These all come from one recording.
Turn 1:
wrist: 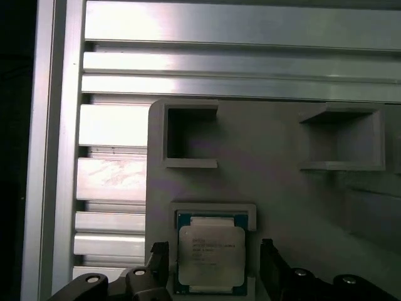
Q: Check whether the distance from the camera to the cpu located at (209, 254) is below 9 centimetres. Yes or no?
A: No.
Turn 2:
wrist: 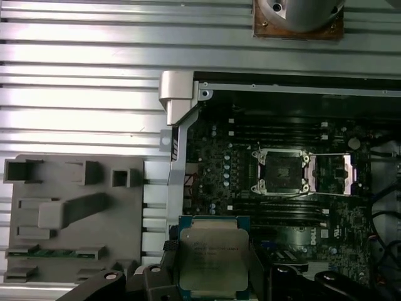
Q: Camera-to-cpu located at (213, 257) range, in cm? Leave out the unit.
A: 15.1
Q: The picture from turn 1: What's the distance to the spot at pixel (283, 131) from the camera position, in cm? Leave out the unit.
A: 17.7
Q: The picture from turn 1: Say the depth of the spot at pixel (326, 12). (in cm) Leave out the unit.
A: 18.7
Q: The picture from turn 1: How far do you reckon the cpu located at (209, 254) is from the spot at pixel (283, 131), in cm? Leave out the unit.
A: 9.8
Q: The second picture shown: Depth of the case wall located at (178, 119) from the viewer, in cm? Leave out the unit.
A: 25.8
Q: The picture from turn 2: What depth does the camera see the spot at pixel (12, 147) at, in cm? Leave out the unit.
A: 42.7
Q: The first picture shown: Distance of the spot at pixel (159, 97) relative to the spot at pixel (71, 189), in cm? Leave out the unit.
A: 9.4
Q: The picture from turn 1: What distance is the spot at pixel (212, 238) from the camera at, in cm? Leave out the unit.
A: 16.0
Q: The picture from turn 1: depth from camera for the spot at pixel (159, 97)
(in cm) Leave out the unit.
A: 18.7
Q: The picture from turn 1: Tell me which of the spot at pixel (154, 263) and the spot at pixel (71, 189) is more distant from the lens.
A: spot at pixel (71, 189)
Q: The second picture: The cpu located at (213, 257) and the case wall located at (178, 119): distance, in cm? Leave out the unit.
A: 14.9
